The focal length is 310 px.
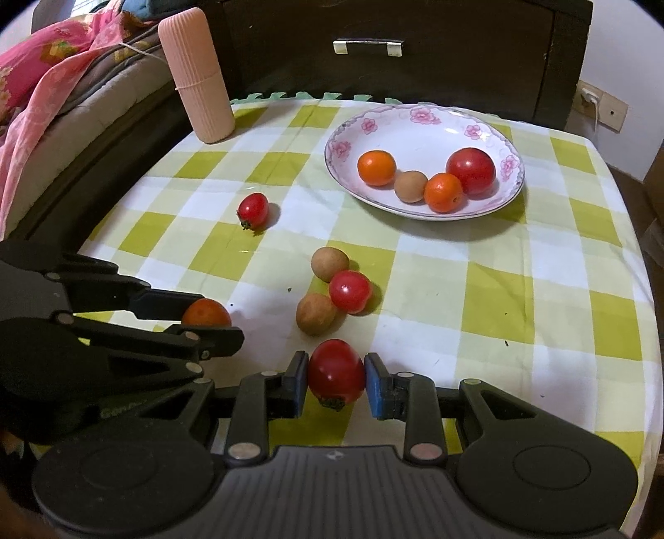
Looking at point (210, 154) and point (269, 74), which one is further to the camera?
point (269, 74)

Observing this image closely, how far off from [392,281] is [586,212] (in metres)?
0.22

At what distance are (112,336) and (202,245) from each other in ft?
0.59

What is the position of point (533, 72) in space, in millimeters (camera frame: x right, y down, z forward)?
(246, -266, 251)

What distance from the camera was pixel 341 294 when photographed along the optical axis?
20.2cm

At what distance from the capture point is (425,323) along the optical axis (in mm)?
203

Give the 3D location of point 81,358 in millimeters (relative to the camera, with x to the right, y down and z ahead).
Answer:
(-83, 23, 74)

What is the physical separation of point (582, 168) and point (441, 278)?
256 mm

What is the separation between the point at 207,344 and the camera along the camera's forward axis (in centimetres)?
14.9

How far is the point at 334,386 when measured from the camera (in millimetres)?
131

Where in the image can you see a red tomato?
(336, 371)

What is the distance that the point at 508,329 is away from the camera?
0.19 meters

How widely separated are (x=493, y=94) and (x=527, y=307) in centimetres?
29.4

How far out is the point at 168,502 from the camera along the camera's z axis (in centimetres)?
3.7

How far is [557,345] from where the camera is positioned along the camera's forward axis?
0.574 ft

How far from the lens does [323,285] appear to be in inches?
9.04

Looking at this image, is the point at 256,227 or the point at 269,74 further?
the point at 269,74

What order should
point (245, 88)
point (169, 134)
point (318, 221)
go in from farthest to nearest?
1. point (245, 88)
2. point (169, 134)
3. point (318, 221)
